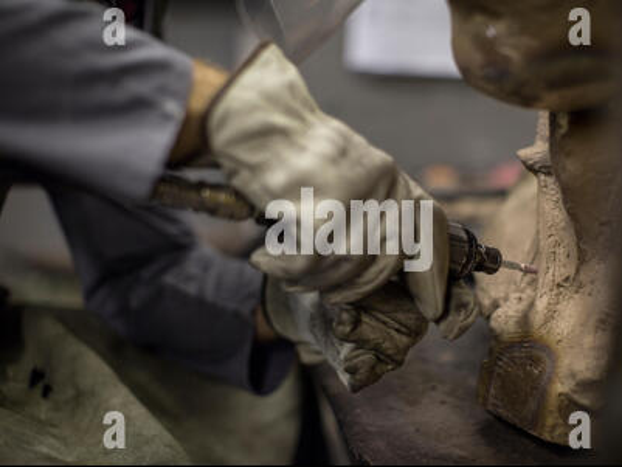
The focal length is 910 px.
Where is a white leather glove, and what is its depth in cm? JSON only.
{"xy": [318, 160], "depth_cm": 74.6}
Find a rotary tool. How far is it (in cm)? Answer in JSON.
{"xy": [242, 210], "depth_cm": 77.2}
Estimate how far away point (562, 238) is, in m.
0.933
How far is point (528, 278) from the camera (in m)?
0.984
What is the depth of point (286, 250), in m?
0.766
